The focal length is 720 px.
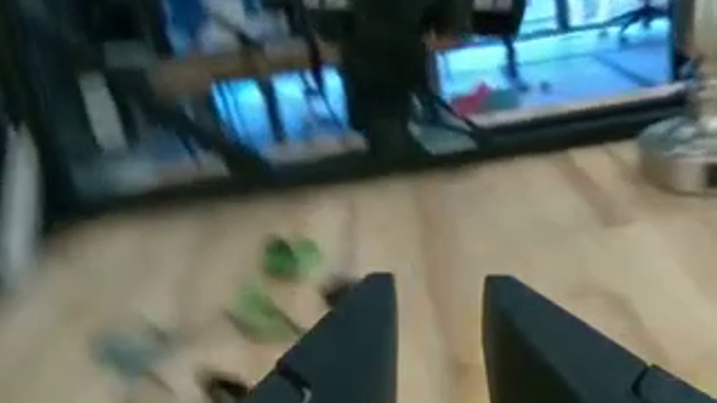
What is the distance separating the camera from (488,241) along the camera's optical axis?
1.902 feet

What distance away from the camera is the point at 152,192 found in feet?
2.58

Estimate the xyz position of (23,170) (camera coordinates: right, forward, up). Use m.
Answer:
(-0.332, 0.730, 0.032)

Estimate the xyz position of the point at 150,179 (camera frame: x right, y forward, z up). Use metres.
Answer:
(-0.232, 0.818, 0.026)

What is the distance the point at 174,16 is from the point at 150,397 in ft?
6.28

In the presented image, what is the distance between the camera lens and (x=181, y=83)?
1.73 meters

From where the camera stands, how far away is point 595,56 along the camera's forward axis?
4176 millimetres

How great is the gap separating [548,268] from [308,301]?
6.98 inches

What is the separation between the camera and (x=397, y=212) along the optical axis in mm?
671

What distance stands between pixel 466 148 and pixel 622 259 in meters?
0.27

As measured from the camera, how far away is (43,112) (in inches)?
28.89

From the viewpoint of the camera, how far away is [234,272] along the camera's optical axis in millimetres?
610

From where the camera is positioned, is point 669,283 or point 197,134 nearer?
point 669,283

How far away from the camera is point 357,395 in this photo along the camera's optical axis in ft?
0.23

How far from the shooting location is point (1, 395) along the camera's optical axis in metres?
0.49

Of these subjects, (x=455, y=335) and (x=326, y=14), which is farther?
(x=326, y=14)

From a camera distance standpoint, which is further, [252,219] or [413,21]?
[252,219]

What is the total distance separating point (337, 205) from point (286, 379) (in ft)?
2.11

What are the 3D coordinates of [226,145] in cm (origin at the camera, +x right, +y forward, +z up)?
(-13.8, 76.8, 5.9)

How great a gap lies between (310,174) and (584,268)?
0.34 metres

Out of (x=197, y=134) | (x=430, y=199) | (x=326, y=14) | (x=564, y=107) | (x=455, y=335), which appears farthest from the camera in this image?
(x=564, y=107)

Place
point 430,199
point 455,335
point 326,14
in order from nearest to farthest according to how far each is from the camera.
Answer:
point 455,335, point 326,14, point 430,199

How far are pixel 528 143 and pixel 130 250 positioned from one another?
0.41 metres
